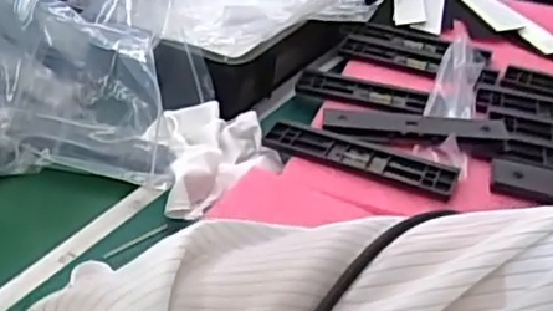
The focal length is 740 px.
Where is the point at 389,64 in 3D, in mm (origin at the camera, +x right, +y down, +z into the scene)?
(116, -96, 798)

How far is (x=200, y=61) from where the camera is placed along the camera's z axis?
2.252 ft

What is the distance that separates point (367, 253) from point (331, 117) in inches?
14.52

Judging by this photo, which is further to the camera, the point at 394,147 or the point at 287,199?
the point at 394,147

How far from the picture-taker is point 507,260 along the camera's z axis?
297 millimetres

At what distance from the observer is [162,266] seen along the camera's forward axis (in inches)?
12.44

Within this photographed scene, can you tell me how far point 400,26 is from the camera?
0.859 m

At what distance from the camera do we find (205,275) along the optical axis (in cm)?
33.0

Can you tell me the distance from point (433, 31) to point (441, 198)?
298 mm

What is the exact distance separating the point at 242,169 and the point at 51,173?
0.172 meters

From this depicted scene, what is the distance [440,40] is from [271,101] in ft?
0.709

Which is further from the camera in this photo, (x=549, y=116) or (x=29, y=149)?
(x=549, y=116)

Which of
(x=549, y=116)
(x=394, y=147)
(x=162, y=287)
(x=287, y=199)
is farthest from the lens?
(x=549, y=116)

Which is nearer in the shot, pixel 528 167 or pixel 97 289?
pixel 97 289

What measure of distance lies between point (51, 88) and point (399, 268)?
1.592ft

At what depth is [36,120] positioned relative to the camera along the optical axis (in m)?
0.653

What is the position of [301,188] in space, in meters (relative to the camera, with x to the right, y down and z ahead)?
(0.019, 0.026, 0.614)

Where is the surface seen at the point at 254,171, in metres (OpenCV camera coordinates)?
(-0.019, 0.013, 0.622)

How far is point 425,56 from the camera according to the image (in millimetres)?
818

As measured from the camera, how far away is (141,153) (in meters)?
0.641

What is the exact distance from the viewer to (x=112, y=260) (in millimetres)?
541

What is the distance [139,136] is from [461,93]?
0.305m

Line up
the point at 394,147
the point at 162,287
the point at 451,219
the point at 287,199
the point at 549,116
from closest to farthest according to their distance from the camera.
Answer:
the point at 162,287 → the point at 451,219 → the point at 287,199 → the point at 394,147 → the point at 549,116
